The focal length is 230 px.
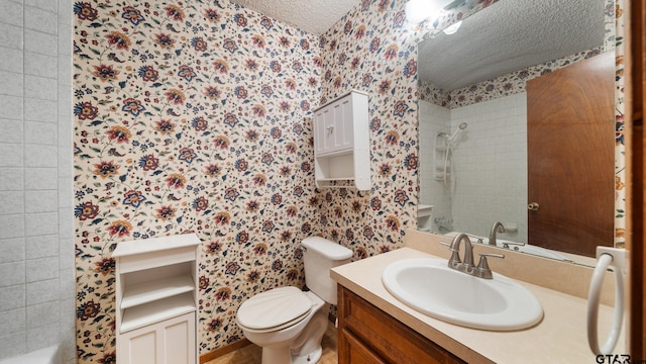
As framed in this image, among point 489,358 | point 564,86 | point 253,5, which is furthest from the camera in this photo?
point 253,5

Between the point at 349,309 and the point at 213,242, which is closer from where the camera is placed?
the point at 349,309

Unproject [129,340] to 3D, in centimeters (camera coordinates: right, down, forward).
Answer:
(-95, 78, 112)

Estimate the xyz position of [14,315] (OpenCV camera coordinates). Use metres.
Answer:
(-1.44, 0.62, 1.06)

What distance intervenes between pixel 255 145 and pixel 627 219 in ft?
5.53

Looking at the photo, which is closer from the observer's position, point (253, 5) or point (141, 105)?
point (141, 105)

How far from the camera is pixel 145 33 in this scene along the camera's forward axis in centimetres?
134

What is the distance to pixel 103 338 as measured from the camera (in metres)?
1.25

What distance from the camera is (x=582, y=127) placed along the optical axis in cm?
77

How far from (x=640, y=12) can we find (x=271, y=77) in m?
1.76

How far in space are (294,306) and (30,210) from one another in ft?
4.58

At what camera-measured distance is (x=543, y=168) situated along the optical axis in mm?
853

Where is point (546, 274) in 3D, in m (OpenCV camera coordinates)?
(0.81, 0.34, 0.83)

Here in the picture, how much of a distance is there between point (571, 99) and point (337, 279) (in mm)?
1095

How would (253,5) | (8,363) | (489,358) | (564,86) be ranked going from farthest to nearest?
(253,5)
(8,363)
(564,86)
(489,358)

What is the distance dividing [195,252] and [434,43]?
1.71 metres

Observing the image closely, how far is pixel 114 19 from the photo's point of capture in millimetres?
1262

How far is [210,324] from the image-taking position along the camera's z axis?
1520 mm

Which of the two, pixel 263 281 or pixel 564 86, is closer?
pixel 564 86

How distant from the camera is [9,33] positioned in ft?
3.44

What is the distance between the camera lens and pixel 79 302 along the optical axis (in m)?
1.20

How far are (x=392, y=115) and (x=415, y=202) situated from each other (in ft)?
1.80

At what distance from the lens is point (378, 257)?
3.86 feet
